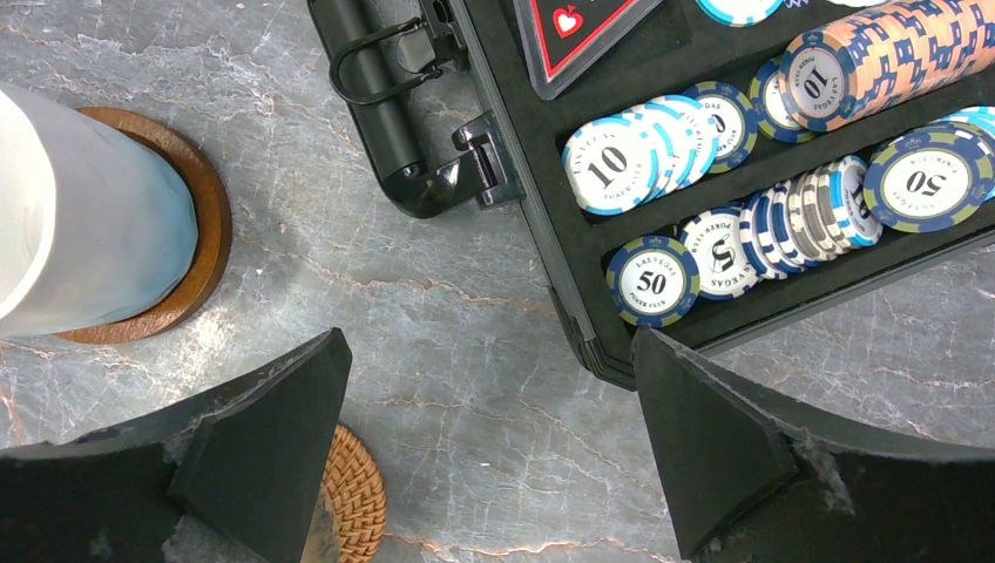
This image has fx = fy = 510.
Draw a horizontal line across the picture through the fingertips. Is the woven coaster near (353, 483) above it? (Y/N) N.
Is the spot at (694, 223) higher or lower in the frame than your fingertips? Higher.
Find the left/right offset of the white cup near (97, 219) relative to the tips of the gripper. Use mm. Left by 127 mm.
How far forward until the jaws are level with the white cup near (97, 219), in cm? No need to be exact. About 4 cm.
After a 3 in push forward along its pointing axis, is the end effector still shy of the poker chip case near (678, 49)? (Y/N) Y.
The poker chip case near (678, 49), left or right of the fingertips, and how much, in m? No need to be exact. Right by 0.07 m.
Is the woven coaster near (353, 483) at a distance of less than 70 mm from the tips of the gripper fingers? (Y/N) N.
